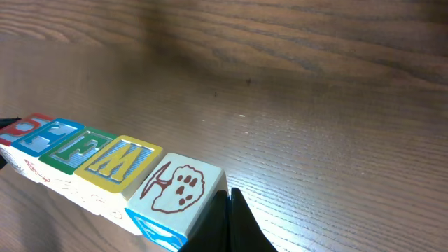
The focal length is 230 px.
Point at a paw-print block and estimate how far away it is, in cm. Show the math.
Pixel: (171, 198)
Edges: (145, 236), (204, 162)
Span in pixels = sqrt((204 - 145)^2 + (236 - 162)^2) = 95 px
Physical span ≈ 4.0 cm
Depth = focal length * physical span / span in pixels = 230 * 4.0 / 95 = 9.7 cm
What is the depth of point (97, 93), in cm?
30.8
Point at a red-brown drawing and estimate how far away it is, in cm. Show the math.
Pixel: (183, 189)
Edges: (154, 210), (194, 168)
Span in pixels = sqrt((194 - 154)^2 + (210 - 168)^2) = 58 px
Physical span ≈ 2.3 cm
Depth = focal length * physical span / span in pixels = 230 * 2.3 / 58 = 9.1 cm
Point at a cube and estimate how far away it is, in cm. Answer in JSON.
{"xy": [110, 175], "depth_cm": 10.1}
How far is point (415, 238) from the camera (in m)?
0.173
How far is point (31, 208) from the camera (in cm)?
35.7
